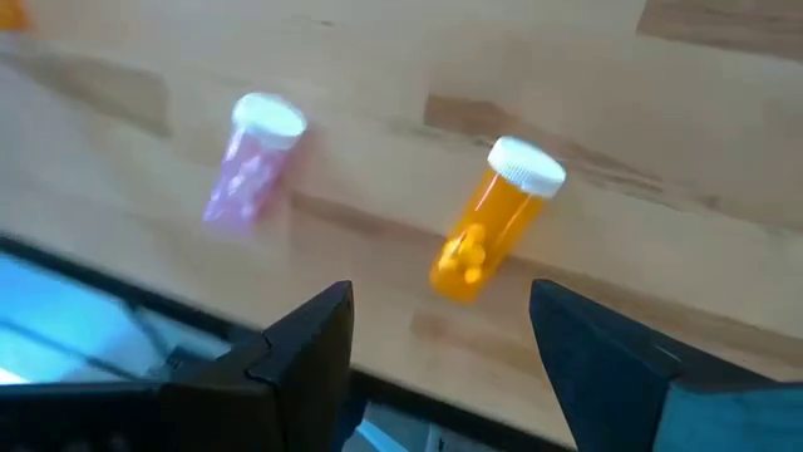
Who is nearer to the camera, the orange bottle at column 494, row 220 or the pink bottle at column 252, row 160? orange bottle
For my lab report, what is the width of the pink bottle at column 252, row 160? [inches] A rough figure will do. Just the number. 1
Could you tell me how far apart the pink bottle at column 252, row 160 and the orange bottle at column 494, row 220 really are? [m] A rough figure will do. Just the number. 0.11
